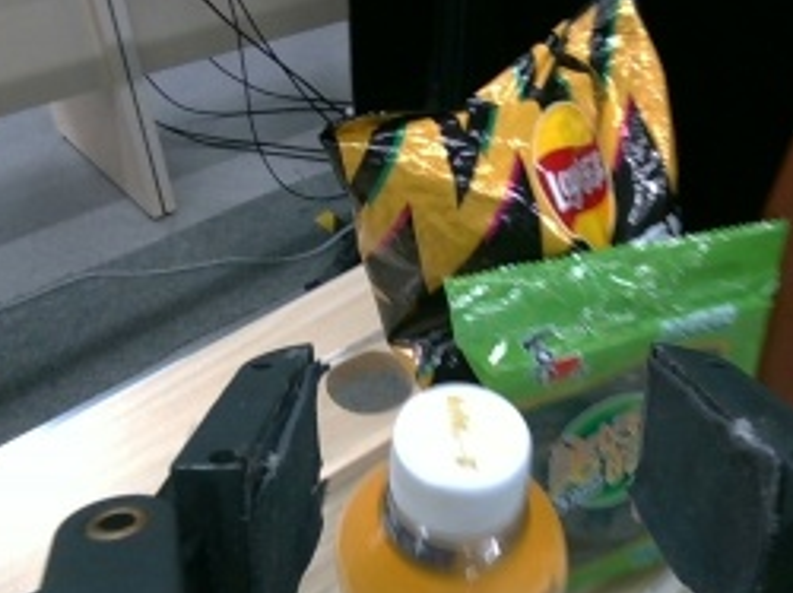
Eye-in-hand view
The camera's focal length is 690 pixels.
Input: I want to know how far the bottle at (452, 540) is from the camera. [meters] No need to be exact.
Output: 0.15 m
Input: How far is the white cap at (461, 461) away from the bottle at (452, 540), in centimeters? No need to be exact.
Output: 2 cm
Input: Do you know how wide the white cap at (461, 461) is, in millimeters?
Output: 29 mm
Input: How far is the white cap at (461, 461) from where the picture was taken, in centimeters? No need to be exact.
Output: 14 cm
